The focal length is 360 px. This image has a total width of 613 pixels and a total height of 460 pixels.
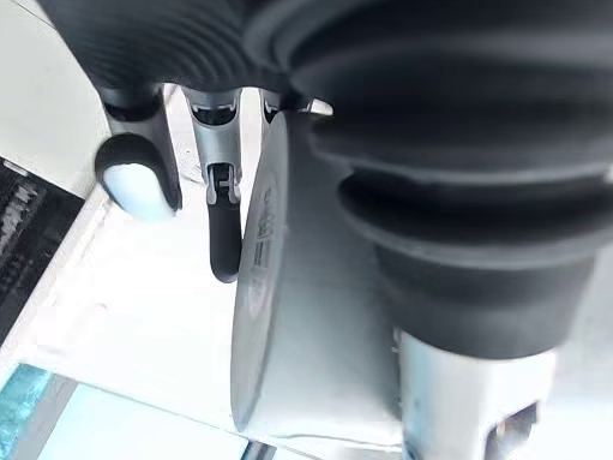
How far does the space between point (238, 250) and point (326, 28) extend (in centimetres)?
12.1

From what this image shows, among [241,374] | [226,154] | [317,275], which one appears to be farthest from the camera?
[226,154]

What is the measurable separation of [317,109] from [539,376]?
0.091 metres

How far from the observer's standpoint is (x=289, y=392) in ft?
0.264

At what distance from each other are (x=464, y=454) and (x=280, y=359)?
0.039 m

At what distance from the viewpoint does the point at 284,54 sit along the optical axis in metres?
0.054

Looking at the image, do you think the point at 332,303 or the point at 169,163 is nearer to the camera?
the point at 332,303

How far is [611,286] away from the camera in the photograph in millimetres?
88

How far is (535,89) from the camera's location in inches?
1.69

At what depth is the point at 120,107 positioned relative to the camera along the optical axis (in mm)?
98

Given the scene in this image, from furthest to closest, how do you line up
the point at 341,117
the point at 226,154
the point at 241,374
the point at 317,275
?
the point at 226,154
the point at 241,374
the point at 317,275
the point at 341,117

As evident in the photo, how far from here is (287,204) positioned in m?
0.081

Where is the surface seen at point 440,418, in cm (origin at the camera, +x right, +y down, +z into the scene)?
(2.5, 3.5, 6.9)

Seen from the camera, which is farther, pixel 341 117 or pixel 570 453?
pixel 570 453

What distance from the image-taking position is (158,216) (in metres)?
0.126

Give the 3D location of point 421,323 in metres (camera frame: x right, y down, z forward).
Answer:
(0.020, 0.016, 0.064)

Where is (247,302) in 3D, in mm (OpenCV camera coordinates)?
(-18, 21, 110)

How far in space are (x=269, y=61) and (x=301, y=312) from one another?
0.162 feet

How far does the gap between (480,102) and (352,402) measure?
65 mm

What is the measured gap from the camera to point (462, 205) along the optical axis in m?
0.052

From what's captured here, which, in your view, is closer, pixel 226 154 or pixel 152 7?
pixel 152 7

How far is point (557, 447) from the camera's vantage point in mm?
91

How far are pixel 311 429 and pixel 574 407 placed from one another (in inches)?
2.43
